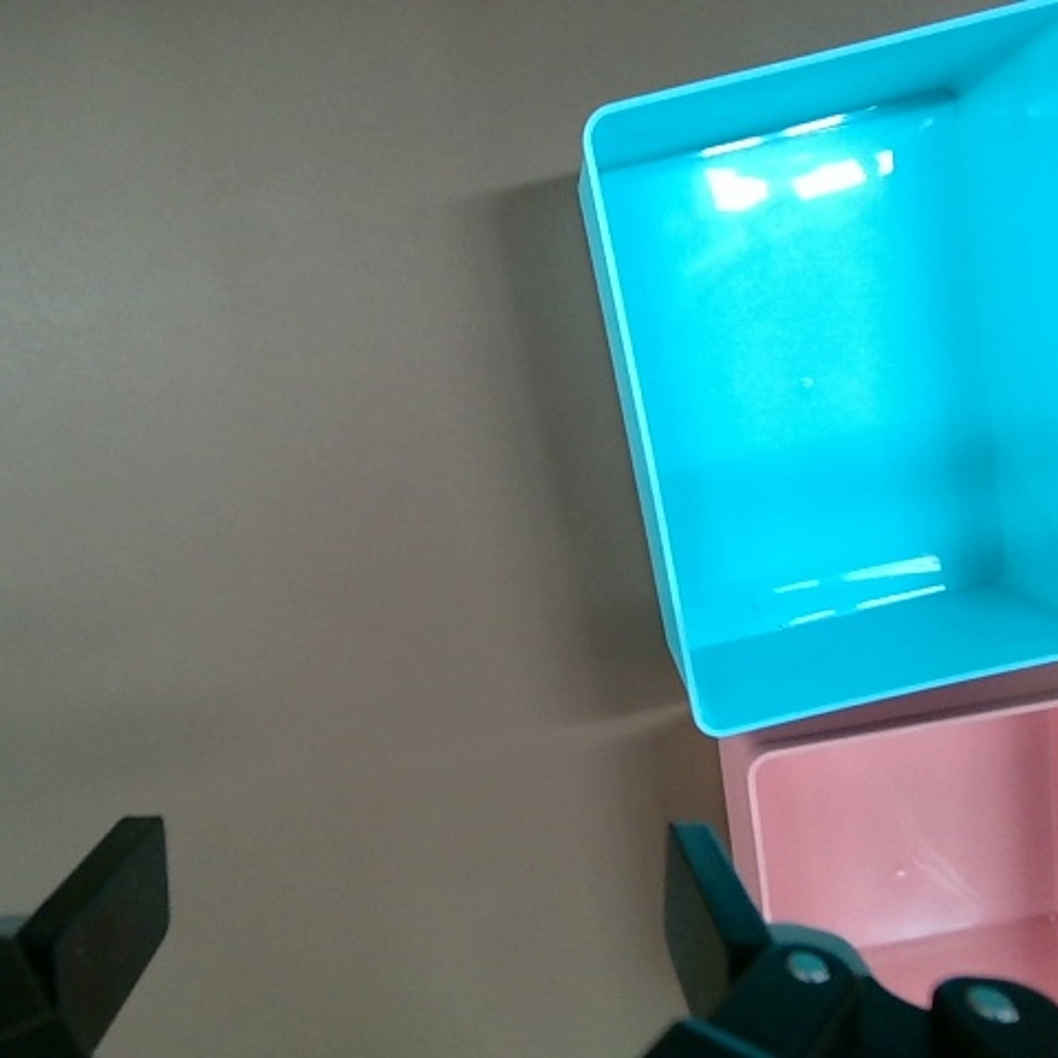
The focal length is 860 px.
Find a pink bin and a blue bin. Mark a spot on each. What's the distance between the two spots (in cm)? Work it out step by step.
Pink bin: at (970, 827), depth ~ 57.6 cm
Blue bin: at (858, 258), depth ~ 49.8 cm
Gap in the image plane ~ 37.9 cm
Depth gap = 57.6 - 49.8 = 7.8 cm
Total distance = sqrt(gap in the image plane**2 + depth gap**2) = sqrt(37.9**2 + 7.8**2) = 38.7 cm
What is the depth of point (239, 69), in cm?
46.8
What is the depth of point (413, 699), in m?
0.55
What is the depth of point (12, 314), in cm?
49.3
